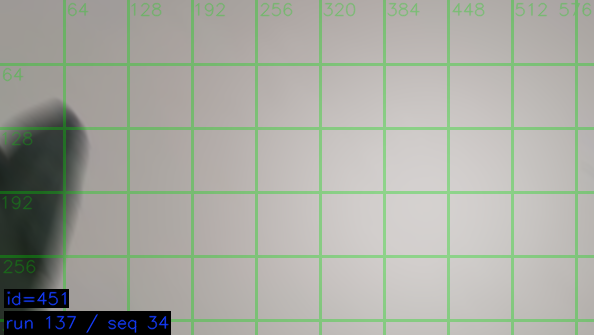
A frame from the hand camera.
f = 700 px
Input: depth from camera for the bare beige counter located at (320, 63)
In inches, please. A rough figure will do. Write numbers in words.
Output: nineteen inches
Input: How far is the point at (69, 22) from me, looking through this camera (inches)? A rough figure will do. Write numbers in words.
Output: nineteen inches
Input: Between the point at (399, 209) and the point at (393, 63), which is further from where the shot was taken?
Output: the point at (393, 63)
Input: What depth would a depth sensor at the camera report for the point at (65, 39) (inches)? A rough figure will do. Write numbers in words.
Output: nineteen inches
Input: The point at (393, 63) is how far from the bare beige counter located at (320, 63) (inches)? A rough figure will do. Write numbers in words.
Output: two inches
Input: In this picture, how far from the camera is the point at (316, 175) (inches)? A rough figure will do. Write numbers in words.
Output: sixteen inches
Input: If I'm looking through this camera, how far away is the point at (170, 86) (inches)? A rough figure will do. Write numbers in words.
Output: eighteen inches
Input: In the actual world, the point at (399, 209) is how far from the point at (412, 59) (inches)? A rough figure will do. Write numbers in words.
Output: five inches
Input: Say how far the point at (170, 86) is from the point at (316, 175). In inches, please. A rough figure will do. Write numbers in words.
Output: five inches
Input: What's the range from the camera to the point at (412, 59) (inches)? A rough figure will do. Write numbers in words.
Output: nineteen inches
